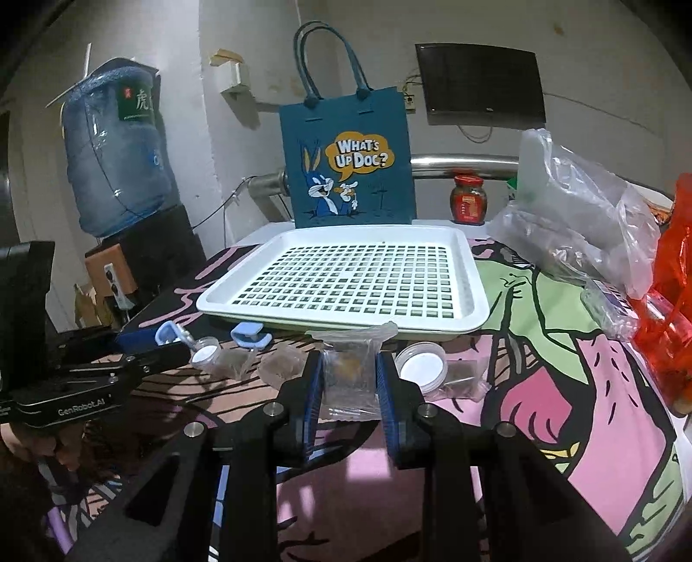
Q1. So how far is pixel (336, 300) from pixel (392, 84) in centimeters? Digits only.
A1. 158.5

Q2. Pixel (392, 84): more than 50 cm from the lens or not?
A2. Yes

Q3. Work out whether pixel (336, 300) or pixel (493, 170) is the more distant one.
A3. pixel (493, 170)

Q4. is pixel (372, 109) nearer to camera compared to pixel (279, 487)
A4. No

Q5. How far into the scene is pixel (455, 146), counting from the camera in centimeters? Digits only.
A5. 134.0

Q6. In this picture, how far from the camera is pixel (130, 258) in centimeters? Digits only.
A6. 39.9

